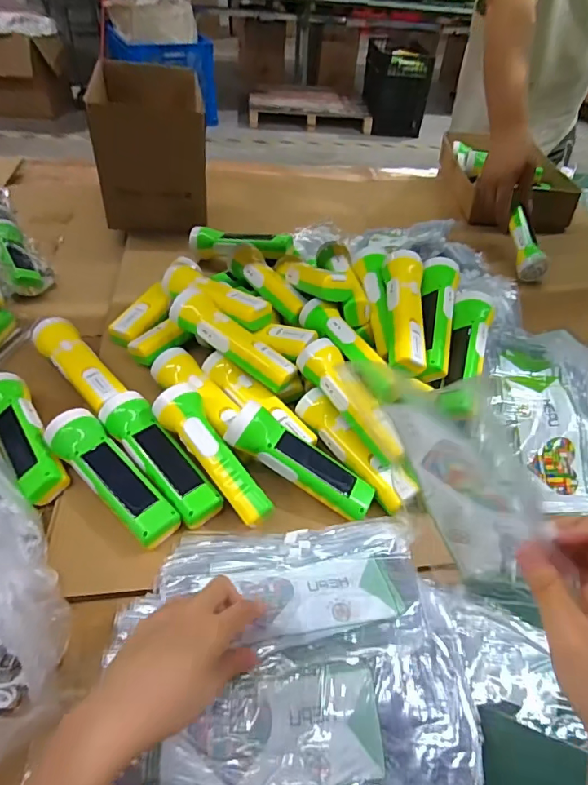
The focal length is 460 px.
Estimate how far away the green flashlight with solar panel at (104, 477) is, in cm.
45.9
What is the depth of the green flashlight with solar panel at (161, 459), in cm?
48.9
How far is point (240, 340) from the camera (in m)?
0.534
